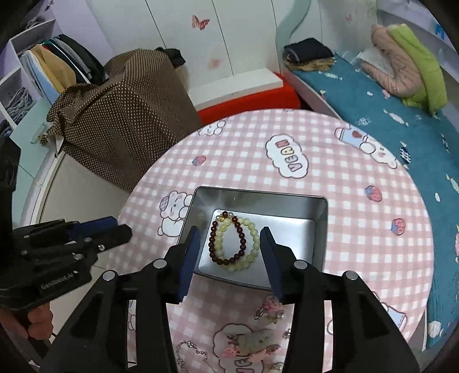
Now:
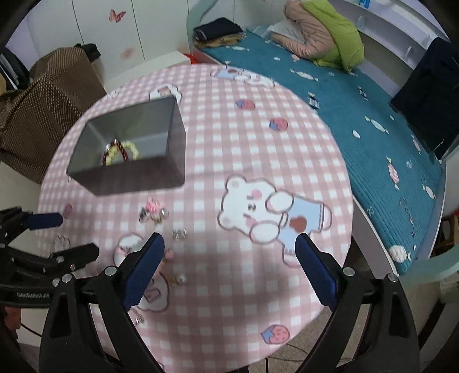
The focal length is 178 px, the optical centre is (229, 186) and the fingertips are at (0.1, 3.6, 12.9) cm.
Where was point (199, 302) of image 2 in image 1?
out of view
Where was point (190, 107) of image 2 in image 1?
[319, 184]
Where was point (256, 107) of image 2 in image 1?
[383, 199]
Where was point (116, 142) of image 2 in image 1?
[231, 215]
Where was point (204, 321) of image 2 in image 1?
out of view
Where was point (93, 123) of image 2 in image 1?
[206, 191]
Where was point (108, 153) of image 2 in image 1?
[217, 223]
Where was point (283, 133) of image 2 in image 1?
[400, 238]
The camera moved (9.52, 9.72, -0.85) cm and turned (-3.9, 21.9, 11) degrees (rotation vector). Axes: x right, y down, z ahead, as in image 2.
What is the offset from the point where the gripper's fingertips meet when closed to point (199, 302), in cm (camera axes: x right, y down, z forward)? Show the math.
Same point in image 1: out of view, so can't triangulate
Depth ~ 15.4 cm
Right of the camera ~ -3.1 cm
Down from the camera ~ 12.0 cm
From the fingertips = (right, down, depth) - fingertips = (-3.1, 12.0, 15.4) - (0.1, 3.6, 12.9) = (-3.2, 8.4, 2.5) cm
Between the fingers? no
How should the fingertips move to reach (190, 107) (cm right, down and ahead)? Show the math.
Same point in image 1: (319, 184)
Lens distortion: too large to triangulate
Depth ~ 27.1 cm
Right of the camera ~ -6.5 cm
Down from the camera ~ -13.3 cm
From the fingertips = (right, down, depth) - fingertips = (-6.5, -13.3, 27.1) - (0.1, 3.6, 12.9) = (-6.6, -16.9, 14.2) cm
Between the fingers? no
